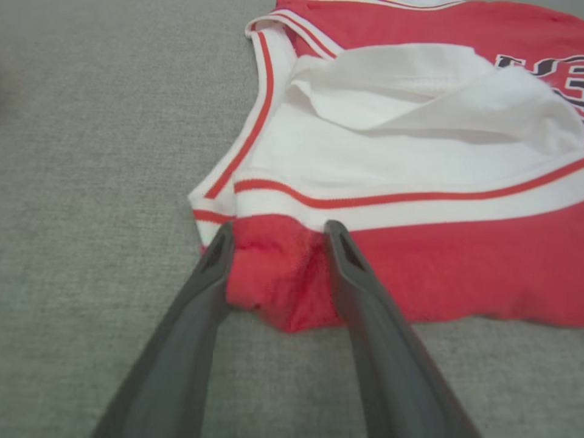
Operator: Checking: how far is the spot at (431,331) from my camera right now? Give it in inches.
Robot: 3.8 inches.
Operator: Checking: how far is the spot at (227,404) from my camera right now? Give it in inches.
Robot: 3.2 inches.
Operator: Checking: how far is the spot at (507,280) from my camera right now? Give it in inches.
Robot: 3.9 inches.
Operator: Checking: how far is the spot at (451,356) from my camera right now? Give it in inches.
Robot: 3.6 inches.
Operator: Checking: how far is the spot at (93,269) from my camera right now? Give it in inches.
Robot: 3.9 inches.
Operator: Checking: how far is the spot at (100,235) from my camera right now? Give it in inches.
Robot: 4.1 inches.
